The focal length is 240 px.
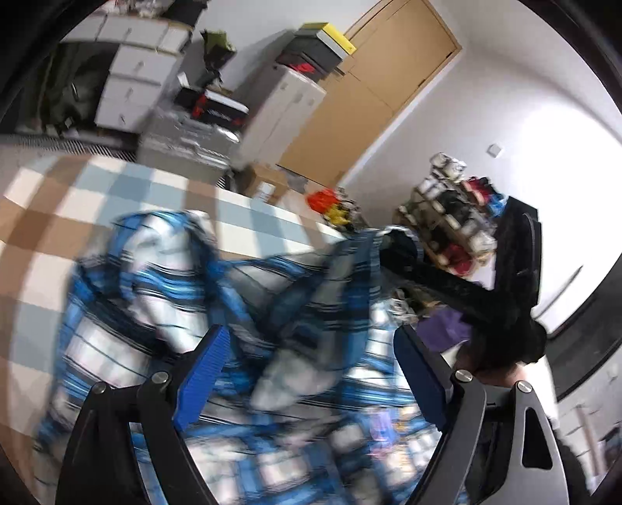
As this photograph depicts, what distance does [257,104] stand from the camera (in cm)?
114.2

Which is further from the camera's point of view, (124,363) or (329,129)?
(329,129)

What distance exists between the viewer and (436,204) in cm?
127.6

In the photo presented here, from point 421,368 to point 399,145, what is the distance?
2.24 meters

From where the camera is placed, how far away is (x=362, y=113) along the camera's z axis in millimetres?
1826

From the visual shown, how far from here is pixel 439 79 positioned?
1515 mm

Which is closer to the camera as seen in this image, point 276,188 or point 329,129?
point 276,188

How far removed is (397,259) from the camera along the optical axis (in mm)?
196

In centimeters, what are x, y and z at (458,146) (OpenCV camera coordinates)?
(111.9, -91.4, 141.9)

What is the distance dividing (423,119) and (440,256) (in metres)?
1.35

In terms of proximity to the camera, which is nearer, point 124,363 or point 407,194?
point 124,363

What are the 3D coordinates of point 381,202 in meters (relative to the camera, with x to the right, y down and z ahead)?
(0.594, -0.532, 1.932)

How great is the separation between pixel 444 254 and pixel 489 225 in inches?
12.89

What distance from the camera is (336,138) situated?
1.98 meters

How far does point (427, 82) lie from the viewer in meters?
1.58

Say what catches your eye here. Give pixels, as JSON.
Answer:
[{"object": "shirt", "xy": [156, 311]}]

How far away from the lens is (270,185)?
4.351 ft
